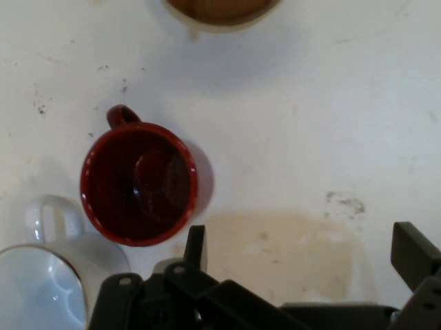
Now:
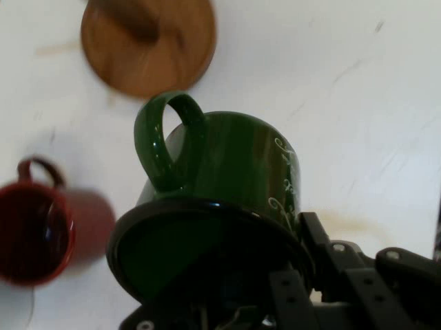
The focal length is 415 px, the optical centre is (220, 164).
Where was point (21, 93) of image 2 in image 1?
[80, 45]
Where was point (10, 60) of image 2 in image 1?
[60, 12]
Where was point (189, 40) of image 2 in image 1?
out of view
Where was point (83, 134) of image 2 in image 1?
[159, 78]
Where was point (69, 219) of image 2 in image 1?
[188, 158]
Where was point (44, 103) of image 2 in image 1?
[108, 52]
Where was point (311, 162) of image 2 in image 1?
[426, 62]
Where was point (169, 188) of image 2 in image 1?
moved
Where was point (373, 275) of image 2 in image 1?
on the gripper
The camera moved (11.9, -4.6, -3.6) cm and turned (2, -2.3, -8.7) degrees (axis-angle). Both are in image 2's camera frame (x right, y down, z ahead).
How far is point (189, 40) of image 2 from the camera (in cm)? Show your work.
Match in image 1: out of view, so can't triangulate
Depth ≈ 42.4 cm
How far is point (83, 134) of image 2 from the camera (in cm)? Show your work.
Match in image 1: (159, 78)
Lens distortion: small
Without the rotation = (159, 78) rotated by (-2, 2.3, 8.7) degrees = (189, 86)
Parallax in x = 189 - 83 = 106 px
Pixels from centre = 189 - 220 = -31 px
Depth = (focal length × move right - pixels from centre × move ahead) / parallax = (415 × 11.9 - (-31) × (-3.6)) / 106 = (4938.5 - 111.6) / 106 = 4826.9 / 106 = 45.5 cm
